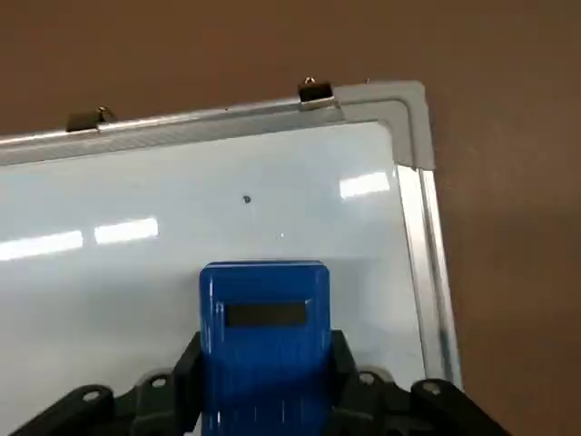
Q: depth of the point at x=340, y=341
A: I'd say 13.7cm.
Q: I'd like the distance from the camera to the point at x=328, y=231.
A: 17.7cm.
Q: How much distance separates the camera from the point at x=421, y=18?
A: It's about 19.3cm away.
Q: Roughly how far is the point at x=340, y=341 from the point at x=421, y=18 in the actual scene?
A: 17.7cm
Q: How far off is the point at x=235, y=229 from whoever took this picture?
A: Looks like 18.0cm.
Q: What distance is the point at x=155, y=14 from the camera at?
A: Looks like 19.8cm.
Q: At what distance from the camera does the point at x=123, y=282 appear?
A: About 18.1cm.
